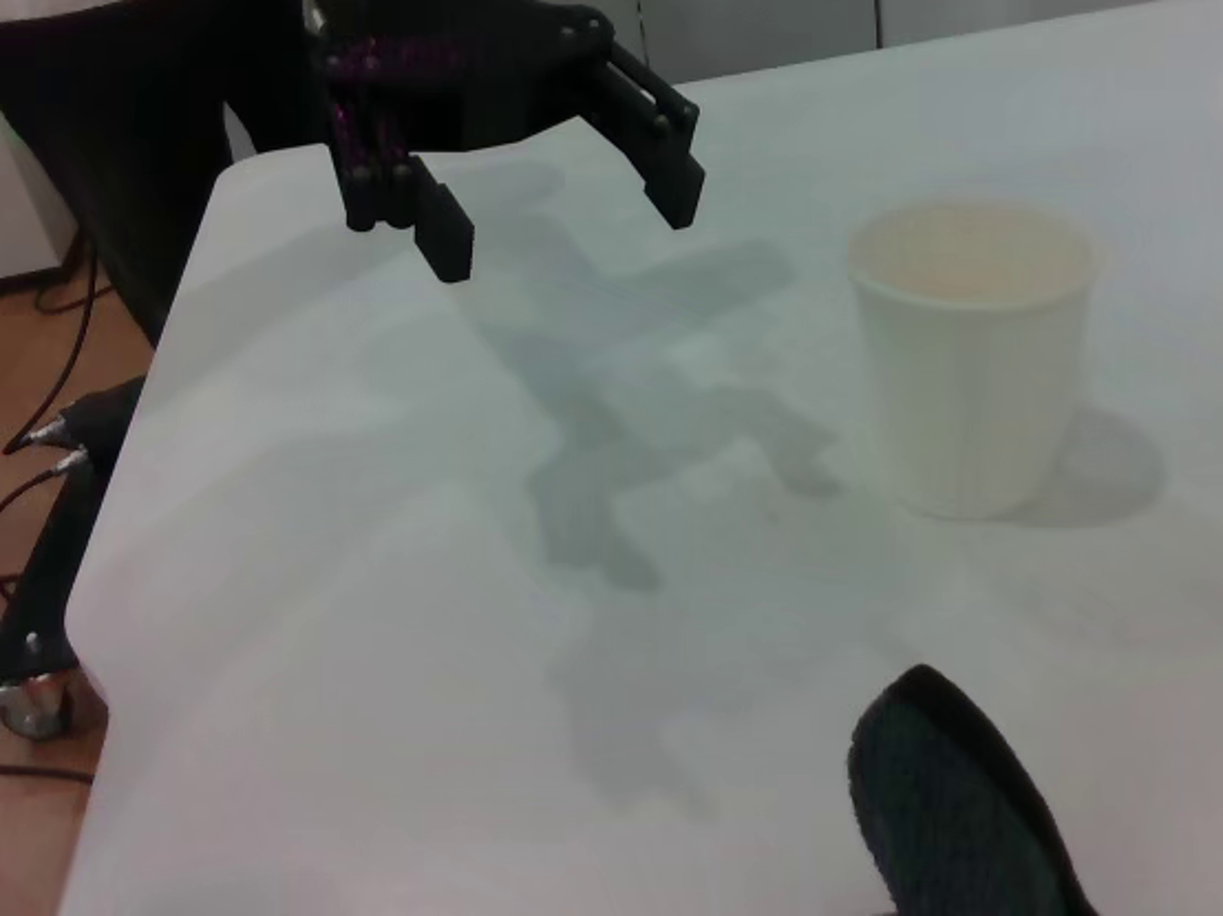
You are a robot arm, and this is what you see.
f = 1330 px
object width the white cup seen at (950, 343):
6 cm
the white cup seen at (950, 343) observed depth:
38 cm
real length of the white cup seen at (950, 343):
10 cm
